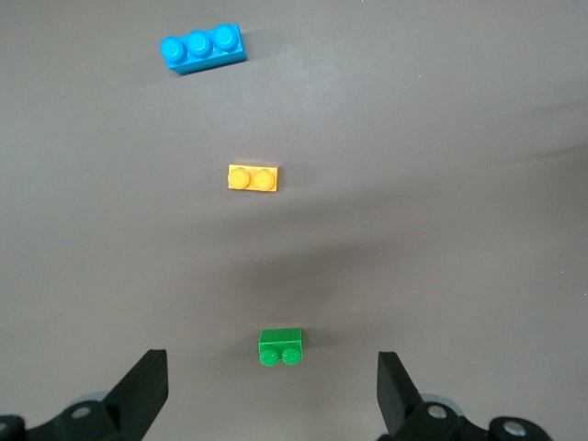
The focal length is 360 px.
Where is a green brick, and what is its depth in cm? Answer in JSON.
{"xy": [281, 346], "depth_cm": 51.5}
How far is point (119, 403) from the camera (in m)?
0.113
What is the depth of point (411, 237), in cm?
51.7
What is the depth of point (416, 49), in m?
0.457
